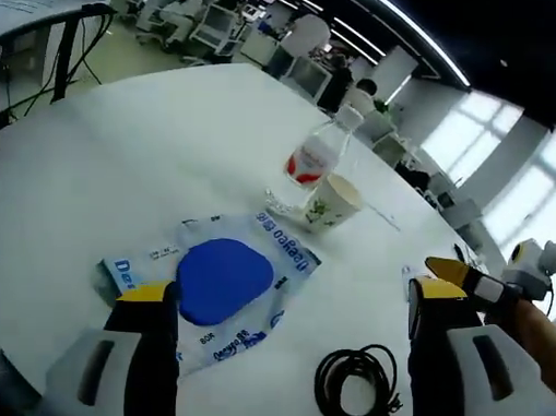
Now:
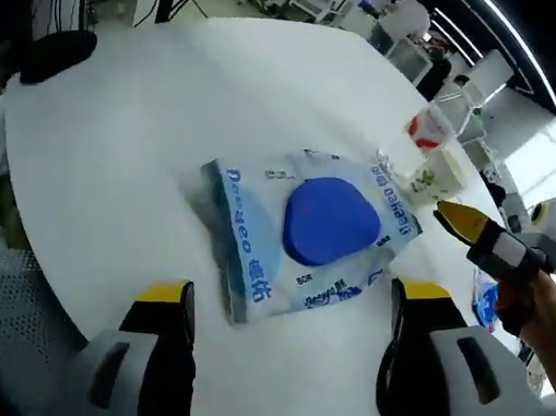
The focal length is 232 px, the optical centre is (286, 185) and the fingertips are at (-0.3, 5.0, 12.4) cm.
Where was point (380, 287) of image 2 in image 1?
[285, 327]
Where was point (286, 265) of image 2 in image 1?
[188, 330]
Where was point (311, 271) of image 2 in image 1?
[212, 329]
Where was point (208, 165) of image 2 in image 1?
[100, 264]
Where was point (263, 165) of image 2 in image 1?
[147, 248]
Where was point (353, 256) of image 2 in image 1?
[250, 305]
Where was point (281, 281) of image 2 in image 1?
[186, 345]
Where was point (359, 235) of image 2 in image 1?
[253, 284]
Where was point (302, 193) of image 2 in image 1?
[187, 263]
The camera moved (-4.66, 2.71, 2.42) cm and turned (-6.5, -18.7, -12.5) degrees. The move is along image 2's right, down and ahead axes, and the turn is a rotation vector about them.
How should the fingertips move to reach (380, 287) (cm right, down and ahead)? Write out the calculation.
In image 1: (285, 327)
Lens distortion: too large to triangulate
Depth ≈ 19.5 cm
Right of the camera ≈ 9.1 cm
Down from the camera ≈ 9.8 cm
From the fingertips = (right, down, depth) - fingertips = (9.1, 9.8, 19.5) - (-0.3, 5.0, 12.4) = (9.4, 4.8, 7.1) cm
If I closed now, would that point be between the fingertips? no
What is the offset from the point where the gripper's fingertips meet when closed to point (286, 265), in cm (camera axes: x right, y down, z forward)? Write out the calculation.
In image 1: (188, 330)
Lens distortion: too large to triangulate
Depth ≈ 15.4 cm
Right of the camera ≈ 0.0 cm
Down from the camera ≈ 5.5 cm
From the fingertips = (right, down, depth) - fingertips = (0.0, 5.5, 15.4) - (-0.3, 5.0, 12.4) = (0.3, 0.5, 3.0) cm
If I closed now, would that point be between the fingertips? no
